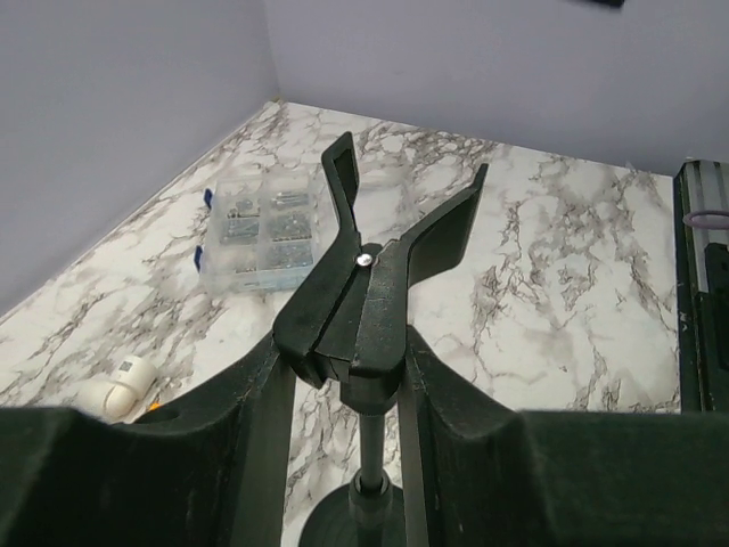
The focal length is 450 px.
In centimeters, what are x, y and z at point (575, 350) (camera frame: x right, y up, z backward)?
(21.9, -7.5, -46.6)

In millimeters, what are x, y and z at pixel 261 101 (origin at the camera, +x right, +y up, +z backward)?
(-207, 345, -867)

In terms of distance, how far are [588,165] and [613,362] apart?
14.76 inches

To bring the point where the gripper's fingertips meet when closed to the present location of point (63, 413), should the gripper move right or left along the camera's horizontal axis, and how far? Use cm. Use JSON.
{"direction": "left", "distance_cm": 2.0}

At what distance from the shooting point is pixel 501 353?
0.47 m

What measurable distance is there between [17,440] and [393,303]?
9.1cm

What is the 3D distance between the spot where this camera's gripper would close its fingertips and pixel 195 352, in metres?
0.38

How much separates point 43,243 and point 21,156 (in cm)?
10.6

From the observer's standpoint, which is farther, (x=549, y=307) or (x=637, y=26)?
(x=637, y=26)

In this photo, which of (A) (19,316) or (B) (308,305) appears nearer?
(B) (308,305)

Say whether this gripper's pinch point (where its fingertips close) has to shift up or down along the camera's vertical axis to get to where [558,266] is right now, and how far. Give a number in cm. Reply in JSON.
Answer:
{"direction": "up", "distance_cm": 3.5}

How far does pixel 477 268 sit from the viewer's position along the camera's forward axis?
551mm

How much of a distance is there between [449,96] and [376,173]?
0.21 metres

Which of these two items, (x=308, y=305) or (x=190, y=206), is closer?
(x=308, y=305)

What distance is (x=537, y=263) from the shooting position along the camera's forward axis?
0.56 metres

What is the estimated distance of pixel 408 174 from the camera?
0.69 meters

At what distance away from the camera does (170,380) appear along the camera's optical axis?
45.2cm

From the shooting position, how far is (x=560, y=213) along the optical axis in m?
0.62

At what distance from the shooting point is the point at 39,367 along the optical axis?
0.47 meters

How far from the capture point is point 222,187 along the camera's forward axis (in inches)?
26.34

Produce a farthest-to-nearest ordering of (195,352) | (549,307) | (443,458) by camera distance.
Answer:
(549,307) → (195,352) → (443,458)

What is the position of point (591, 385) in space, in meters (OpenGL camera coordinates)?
(0.222, -0.105, -0.438)

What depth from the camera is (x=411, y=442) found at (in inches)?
3.86

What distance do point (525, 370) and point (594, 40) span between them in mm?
503

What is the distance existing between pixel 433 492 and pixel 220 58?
0.81 metres

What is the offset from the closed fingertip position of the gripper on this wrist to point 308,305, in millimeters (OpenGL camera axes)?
(-9, 12, 31)

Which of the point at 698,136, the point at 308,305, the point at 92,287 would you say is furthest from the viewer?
the point at 698,136
